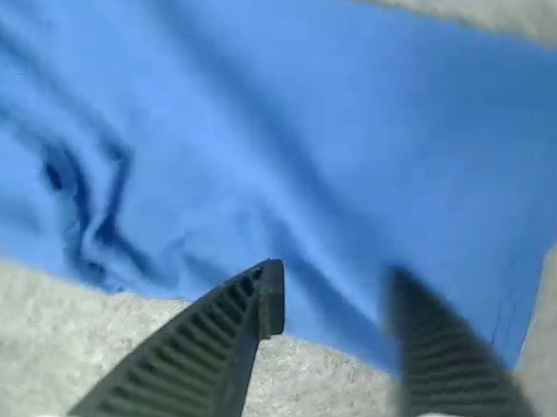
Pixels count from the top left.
(1) Work out how far the blue shirt at pixel (319, 118) is from the camera's viewpoint.
Solution: 19.7 centimeters.
(2) dist the blue shirt at pixel (319, 118) to point (457, 124)?
Solution: 5.6 centimeters.
(3) camera to point (461, 270) distance pls
Solution: 21.5 centimeters.
(4) What's the range from the camera to point (457, 124)?
Solution: 19.4 centimeters.
(5) Give an estimate of the distance between point (92, 82) and point (459, 47).
Solution: 14.3 centimeters.
(6) Give me the depth of point (92, 82).
Solution: 19.9 centimeters.
(7) What depth does the camera see point (177, 325) at?
Solution: 10.4 centimeters.
(8) How much farther than point (459, 47) is point (367, 382) from the camera?
Solution: 5.6 centimeters.
